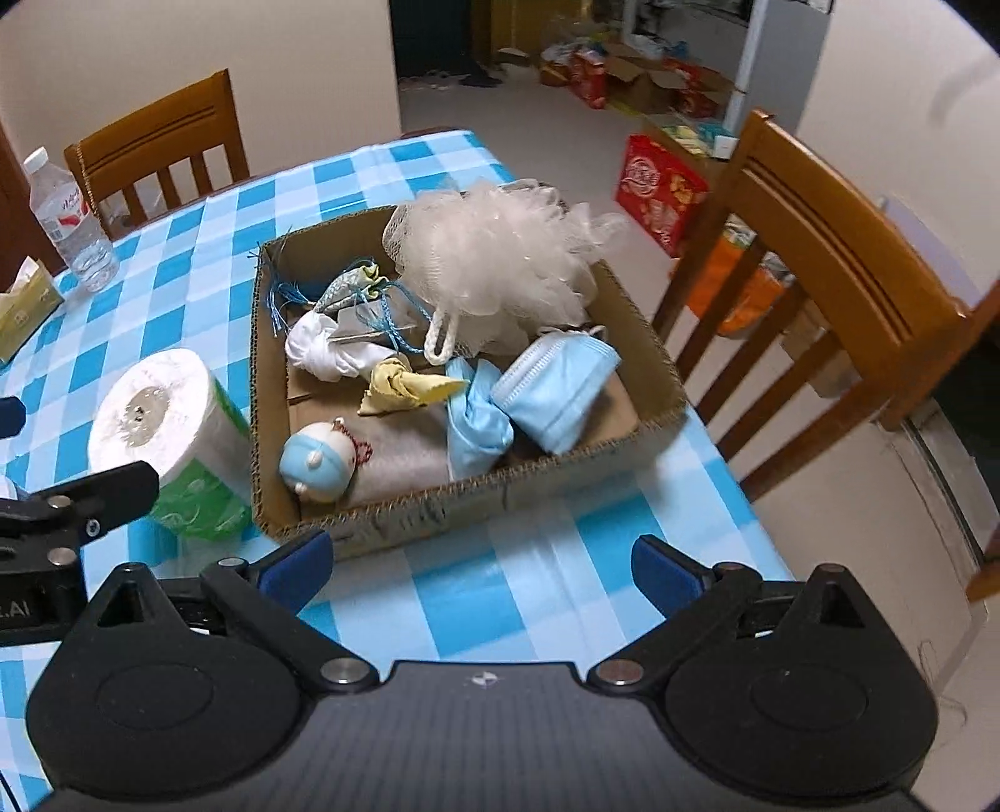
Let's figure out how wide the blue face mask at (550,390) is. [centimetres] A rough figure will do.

About 5 cm, judging by the image.

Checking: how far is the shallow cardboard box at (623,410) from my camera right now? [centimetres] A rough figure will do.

Its depth is about 32 cm.

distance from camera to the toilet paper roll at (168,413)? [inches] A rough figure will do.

The depth is 9 in.

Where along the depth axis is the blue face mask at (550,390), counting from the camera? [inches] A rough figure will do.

It's roughly 11 in from the lens.

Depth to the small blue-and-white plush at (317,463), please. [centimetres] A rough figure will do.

That's 25 cm.

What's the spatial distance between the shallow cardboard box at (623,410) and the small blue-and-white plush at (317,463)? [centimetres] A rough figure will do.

Around 21 cm.

